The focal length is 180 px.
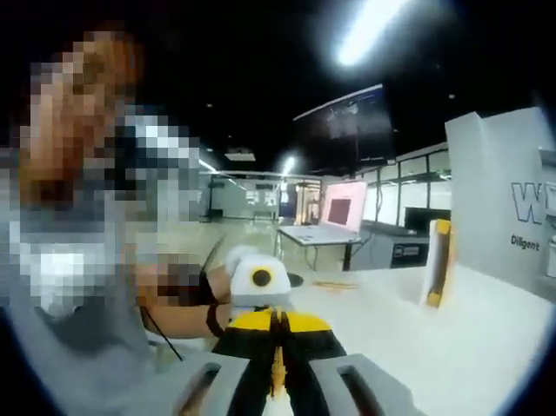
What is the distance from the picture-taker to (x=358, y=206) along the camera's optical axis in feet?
2.355

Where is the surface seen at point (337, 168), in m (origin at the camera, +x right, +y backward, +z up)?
(0.262, -0.778, 0.182)

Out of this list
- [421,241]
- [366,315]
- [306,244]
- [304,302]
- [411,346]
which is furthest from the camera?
[421,241]

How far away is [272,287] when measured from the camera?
0.712 feet

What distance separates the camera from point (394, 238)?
1887mm

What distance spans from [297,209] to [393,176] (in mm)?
2590

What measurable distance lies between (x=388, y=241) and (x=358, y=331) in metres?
2.071

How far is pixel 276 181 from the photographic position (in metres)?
4.560

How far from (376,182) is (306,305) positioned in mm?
4681

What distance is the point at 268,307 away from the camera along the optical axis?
212 mm

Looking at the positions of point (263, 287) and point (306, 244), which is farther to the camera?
point (306, 244)

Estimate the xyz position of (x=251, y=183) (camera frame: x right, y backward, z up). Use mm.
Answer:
(-644, -4494, 606)

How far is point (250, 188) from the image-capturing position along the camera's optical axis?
4.473m

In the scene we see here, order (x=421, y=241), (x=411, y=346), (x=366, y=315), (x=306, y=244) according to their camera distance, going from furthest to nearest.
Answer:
(x=421, y=241), (x=306, y=244), (x=366, y=315), (x=411, y=346)

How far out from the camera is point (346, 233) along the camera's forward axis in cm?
72.8

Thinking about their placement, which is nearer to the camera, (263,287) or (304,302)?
(263,287)

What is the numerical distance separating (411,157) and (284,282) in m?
4.372

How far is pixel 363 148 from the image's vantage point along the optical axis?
25.86 inches

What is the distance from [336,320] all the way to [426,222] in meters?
3.382

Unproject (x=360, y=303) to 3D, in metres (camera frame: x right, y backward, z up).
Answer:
(0.222, -0.405, -0.252)

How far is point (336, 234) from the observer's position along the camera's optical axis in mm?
721

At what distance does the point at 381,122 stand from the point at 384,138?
6.8 cm

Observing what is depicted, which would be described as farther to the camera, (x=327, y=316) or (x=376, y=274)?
(x=376, y=274)
